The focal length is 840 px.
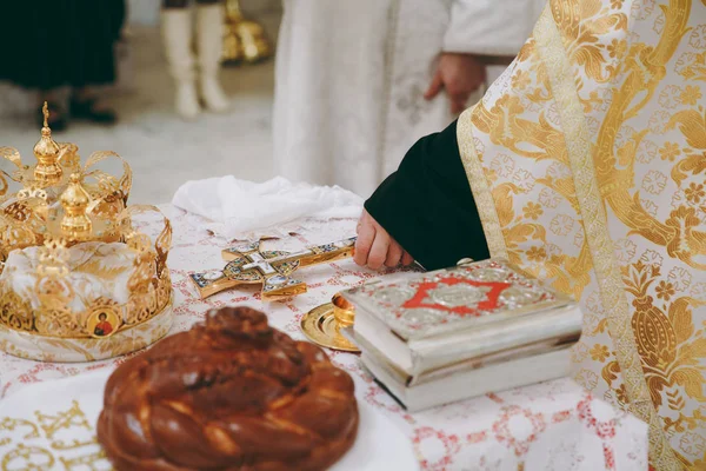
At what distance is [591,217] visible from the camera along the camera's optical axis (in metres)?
0.93

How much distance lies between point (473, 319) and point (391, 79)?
4.63 feet

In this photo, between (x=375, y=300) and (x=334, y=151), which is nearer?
(x=375, y=300)

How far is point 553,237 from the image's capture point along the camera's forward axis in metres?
0.95

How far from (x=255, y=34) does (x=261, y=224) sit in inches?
180

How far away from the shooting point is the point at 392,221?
1050 millimetres

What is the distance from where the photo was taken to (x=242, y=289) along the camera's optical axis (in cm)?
99

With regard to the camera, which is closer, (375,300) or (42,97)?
(375,300)

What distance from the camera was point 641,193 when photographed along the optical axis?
0.92m

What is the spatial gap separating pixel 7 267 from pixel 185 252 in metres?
0.31

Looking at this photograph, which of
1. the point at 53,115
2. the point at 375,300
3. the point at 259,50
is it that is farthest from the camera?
the point at 259,50

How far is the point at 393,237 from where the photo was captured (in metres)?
1.04

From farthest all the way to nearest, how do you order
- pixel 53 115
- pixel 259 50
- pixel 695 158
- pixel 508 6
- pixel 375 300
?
pixel 259 50 → pixel 53 115 → pixel 508 6 → pixel 695 158 → pixel 375 300

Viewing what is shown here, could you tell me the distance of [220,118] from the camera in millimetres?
4410

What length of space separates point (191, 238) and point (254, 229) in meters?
0.09

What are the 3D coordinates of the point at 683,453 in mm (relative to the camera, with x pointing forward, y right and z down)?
(946, 371, 245)

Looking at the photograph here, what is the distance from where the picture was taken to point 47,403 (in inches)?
27.8

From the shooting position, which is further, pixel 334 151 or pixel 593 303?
pixel 334 151

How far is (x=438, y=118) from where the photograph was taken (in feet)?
6.66

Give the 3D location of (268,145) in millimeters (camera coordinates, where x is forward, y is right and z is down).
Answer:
(3947, -394, -422)

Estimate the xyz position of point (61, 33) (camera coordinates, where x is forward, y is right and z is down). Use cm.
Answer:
(386, -133, -92)

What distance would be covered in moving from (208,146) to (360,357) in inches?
126

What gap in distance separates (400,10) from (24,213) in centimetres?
127
